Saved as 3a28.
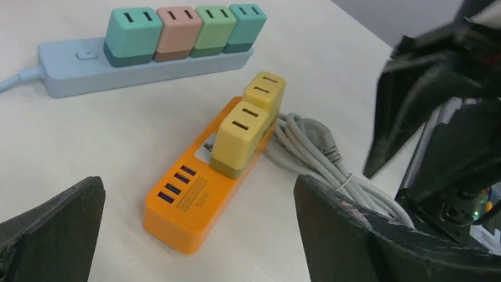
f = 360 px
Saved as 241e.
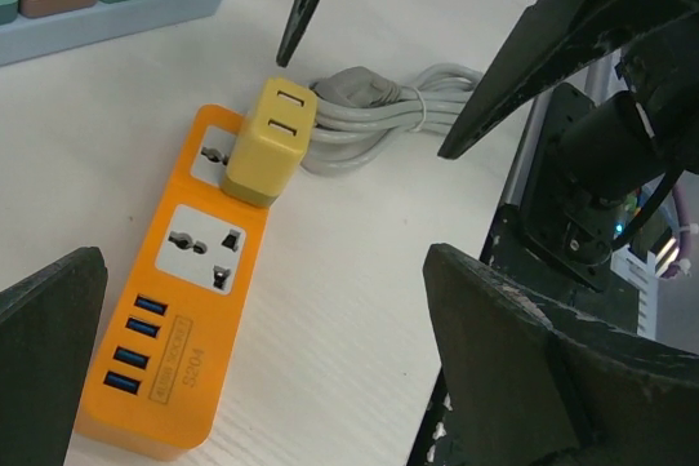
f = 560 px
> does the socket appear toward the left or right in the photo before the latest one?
Left.
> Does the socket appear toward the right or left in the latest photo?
Left.
